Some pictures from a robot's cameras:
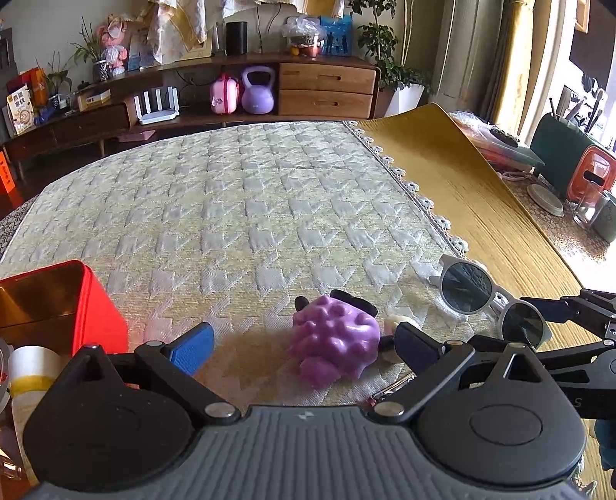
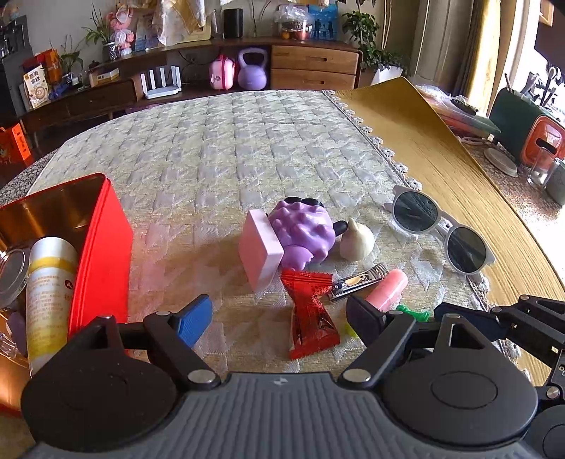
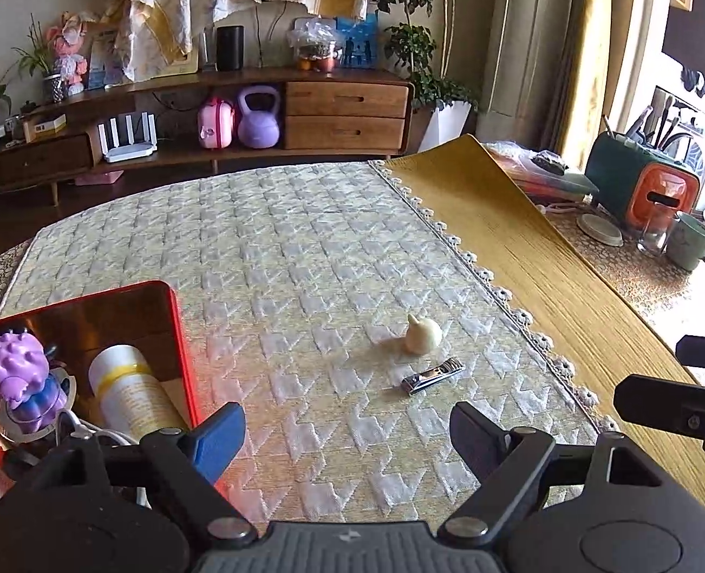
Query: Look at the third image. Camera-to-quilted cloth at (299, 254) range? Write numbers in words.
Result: Four hundred twenty-four millimetres.
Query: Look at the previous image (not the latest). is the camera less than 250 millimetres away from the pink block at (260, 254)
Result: Yes.
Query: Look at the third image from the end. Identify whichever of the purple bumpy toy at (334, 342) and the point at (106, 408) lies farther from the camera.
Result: The purple bumpy toy at (334, 342).
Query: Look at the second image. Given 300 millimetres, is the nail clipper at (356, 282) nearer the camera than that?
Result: Yes.
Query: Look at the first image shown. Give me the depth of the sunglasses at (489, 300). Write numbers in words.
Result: One hundred ninety-two millimetres.
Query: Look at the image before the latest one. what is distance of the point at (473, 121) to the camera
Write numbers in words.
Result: Three hundred ninety millimetres.
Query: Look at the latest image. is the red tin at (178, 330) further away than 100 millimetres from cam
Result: Yes.
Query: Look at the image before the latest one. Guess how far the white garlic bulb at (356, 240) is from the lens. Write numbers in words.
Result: One hundred eighty-eight millimetres.
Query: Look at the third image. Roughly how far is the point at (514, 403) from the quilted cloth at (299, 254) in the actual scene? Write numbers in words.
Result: Two hundred fifty-eight millimetres.
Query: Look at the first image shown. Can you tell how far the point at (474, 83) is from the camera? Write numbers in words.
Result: One thousand one hundred seventy-nine millimetres.
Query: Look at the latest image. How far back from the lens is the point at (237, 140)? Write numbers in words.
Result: One thousand six hundred eight millimetres.
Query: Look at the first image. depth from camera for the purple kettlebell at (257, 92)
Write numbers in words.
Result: One thousand two hundred ninety-seven millimetres.
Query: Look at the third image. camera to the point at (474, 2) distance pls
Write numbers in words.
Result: One thousand four hundred fifty-one millimetres.
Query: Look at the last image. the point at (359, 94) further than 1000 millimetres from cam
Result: Yes.
